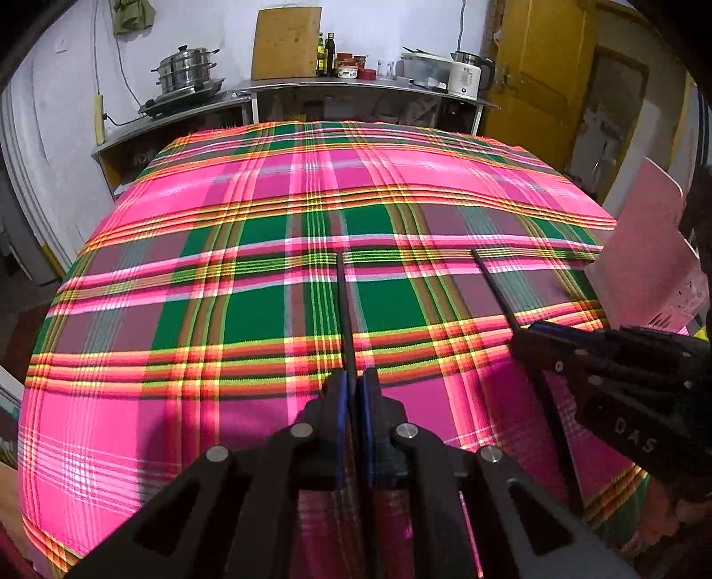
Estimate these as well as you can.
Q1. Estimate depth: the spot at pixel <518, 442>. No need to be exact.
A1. 11 centimetres

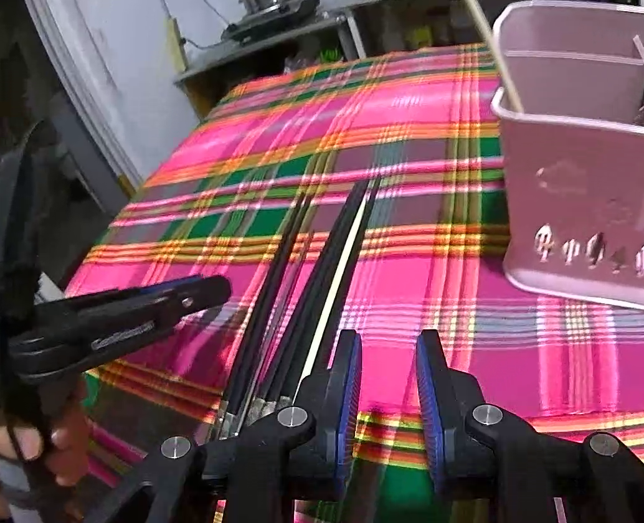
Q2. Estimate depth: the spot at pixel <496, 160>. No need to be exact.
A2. 28 centimetres

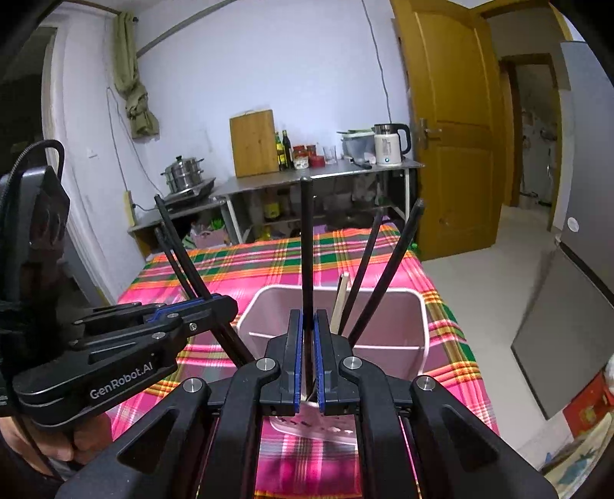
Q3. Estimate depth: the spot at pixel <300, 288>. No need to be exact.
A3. 22 centimetres

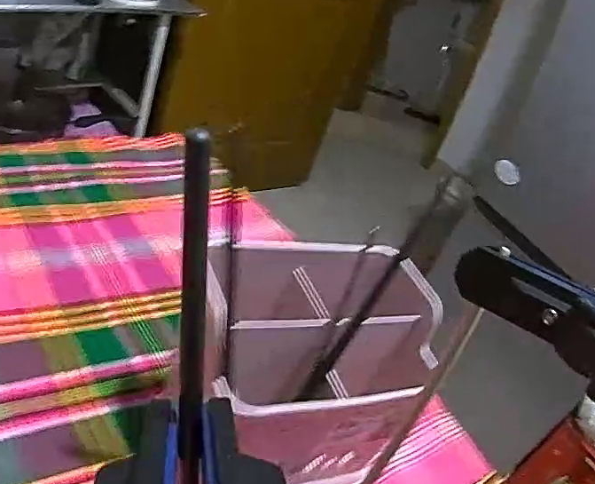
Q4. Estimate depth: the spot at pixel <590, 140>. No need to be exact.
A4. 98 centimetres

